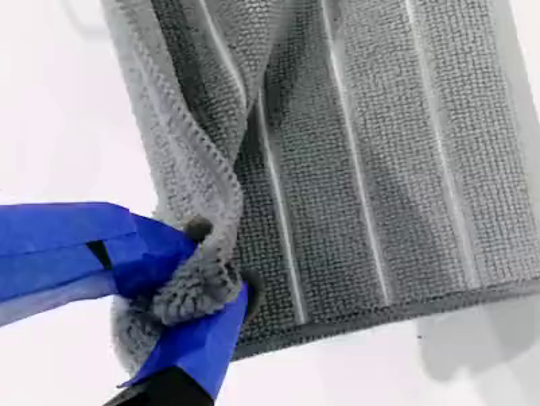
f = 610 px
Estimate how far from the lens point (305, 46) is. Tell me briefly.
Approximately 6.4 inches.
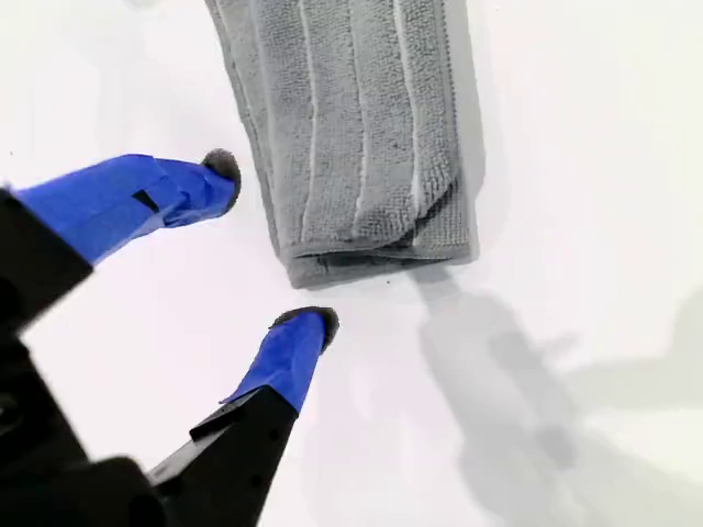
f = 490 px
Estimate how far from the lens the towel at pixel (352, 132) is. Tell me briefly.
Approximately 7.5 inches.
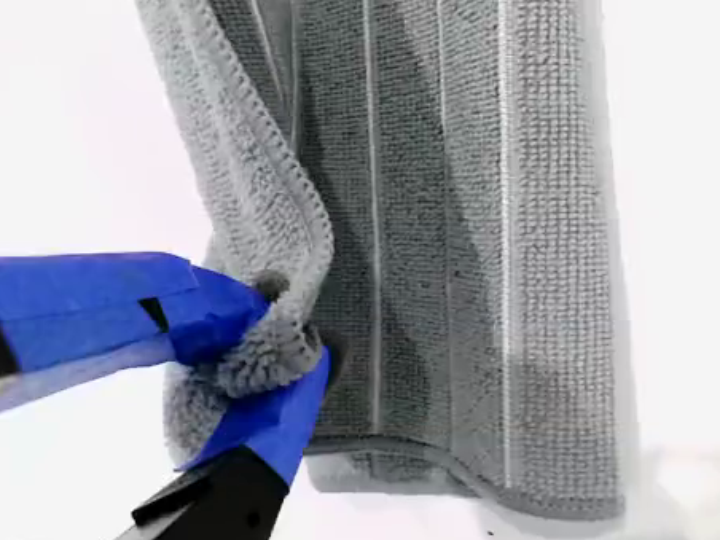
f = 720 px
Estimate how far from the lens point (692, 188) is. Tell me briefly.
Approximately 5.2 inches.
